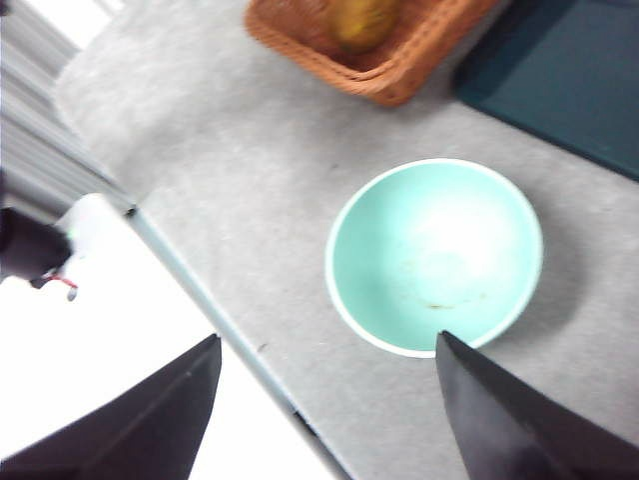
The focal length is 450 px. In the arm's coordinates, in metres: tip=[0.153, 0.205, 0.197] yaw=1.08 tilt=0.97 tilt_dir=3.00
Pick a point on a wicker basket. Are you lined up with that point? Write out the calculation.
Wicker basket: at (389, 74)
Spot straight below the gripper: (460, 425)
Offset right in the picture ≈ -0.005 m
Offset up in the picture ≈ 0.216 m
Picture right, in the arm's axes = (cos(yaw), sin(yaw)) = (cos(1.08), sin(1.08)) = (0.471, 0.882)
Picture up, in the arm's axes = (-sin(yaw), cos(yaw)) = (-0.882, 0.471)
Move = offset right × picture right + offset up × picture up = -0.005 × (0.471, 0.882) + 0.216 × (-0.882, 0.471) = (-0.193, 0.097) m
Goal = tip + move = (0.153, 0.205) + (-0.193, 0.097) = (-0.040, 0.302) m
Distance to move = √((-0.193)² + 0.097²) = 0.216 m
Lined up (within 0.02 m)? 0.216 ≥ 0.02, so no
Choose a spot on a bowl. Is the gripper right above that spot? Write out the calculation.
Bowl: at (435, 247)
Spot straight below the gripper: (460, 425)
Offset right in the picture ≈ 0.000 m
Offset up in the picture ≈ 0.113 m
Picture right, in the arm's axes = (cos(yaw), sin(yaw)) = (cos(1.08), sin(1.08)) = (0.471, 0.882)
Picture up, in the arm's axes = (-sin(yaw), cos(yaw)) = (-0.882, 0.471)
Move = offset right × picture right + offset up × picture up = 0.000 × (0.471, 0.882) + 0.113 × (-0.882, 0.471) = (-0.100, 0.053) m
Goal = tip + move = (0.153, 0.205) + (-0.100, 0.053) = (0.053, 0.258) m
Distance to move = √((-0.100)² + 0.053²) = 0.113 m
Lined up (within 0.02 m)? 0.113 ≥ 0.02, so no
